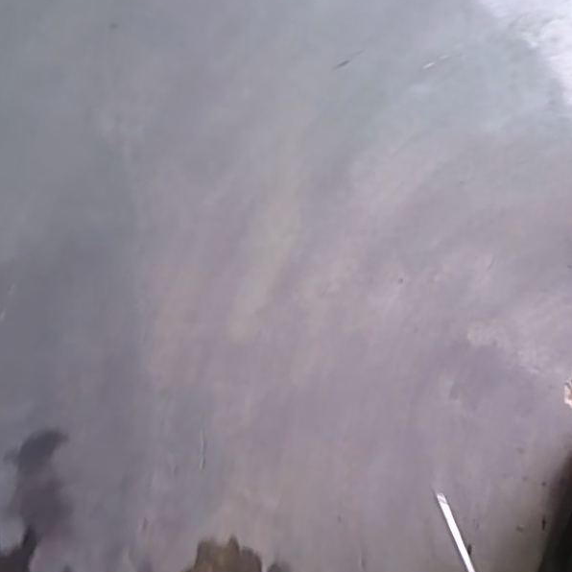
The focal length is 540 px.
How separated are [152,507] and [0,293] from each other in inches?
29.96

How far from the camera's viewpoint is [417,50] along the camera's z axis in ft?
6.195

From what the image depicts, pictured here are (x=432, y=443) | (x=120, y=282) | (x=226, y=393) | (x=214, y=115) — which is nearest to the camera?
(x=432, y=443)

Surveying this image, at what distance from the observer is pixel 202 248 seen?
1678 mm

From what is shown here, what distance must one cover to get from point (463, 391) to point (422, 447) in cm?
17.6

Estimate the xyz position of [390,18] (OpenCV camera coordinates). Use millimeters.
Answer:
(409, -1056, 1987)

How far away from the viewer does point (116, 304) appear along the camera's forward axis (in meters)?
1.685

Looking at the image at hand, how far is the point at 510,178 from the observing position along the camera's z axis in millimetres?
1571

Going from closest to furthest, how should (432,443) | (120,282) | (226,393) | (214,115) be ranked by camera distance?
1. (432,443)
2. (226,393)
3. (120,282)
4. (214,115)

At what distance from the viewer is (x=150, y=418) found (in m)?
1.519

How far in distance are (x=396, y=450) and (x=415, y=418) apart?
89 mm

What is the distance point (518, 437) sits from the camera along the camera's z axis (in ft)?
4.296

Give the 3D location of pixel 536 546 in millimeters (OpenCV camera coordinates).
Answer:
(585, 600, 1224)

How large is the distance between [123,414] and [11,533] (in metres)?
0.356

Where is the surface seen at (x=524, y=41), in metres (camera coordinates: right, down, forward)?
(0.888, -0.917, 1.812)

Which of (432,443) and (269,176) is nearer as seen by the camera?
(432,443)

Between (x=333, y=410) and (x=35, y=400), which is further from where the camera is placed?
(x=35, y=400)

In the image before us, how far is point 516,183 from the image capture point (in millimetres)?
1558

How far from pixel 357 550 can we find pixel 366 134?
1193 millimetres

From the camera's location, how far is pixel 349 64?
1.884 meters

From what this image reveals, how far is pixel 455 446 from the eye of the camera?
1.329m

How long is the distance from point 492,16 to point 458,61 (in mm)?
311
